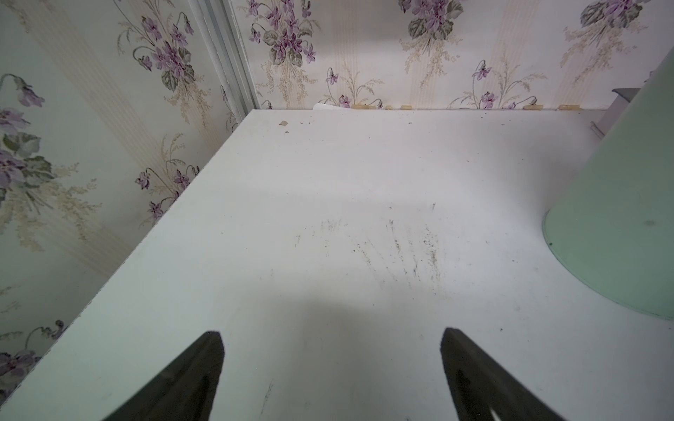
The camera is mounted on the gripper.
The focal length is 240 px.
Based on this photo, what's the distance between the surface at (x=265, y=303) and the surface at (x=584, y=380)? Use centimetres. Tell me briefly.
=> Straight line: 21.1 centimeters.
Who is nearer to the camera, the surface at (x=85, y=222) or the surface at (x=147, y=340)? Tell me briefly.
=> Closer: the surface at (x=147, y=340)
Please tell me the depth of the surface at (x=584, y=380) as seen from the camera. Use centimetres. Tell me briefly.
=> Around 13.9 centimeters.
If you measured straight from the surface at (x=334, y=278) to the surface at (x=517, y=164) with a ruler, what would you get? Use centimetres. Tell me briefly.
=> ~24.0 centimeters
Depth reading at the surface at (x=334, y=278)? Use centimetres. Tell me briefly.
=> About 19.9 centimeters.
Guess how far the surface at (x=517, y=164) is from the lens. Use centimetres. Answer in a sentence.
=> The surface at (x=517, y=164) sits about 26.6 centimeters away.
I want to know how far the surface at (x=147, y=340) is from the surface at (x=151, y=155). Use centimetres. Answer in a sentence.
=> I get 22.5 centimeters.
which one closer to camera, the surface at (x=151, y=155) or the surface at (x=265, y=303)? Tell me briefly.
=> Going with the surface at (x=265, y=303).
